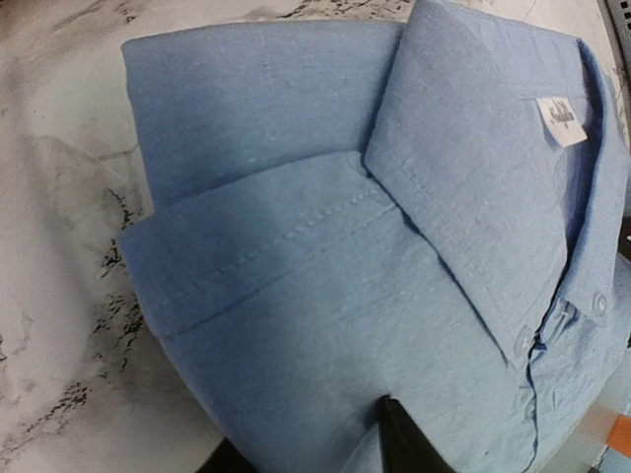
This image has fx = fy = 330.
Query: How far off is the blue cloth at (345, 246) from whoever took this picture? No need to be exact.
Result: 0.08 m
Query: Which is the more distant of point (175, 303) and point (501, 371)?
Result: point (501, 371)
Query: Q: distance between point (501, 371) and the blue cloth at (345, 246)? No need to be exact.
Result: 0.09 m
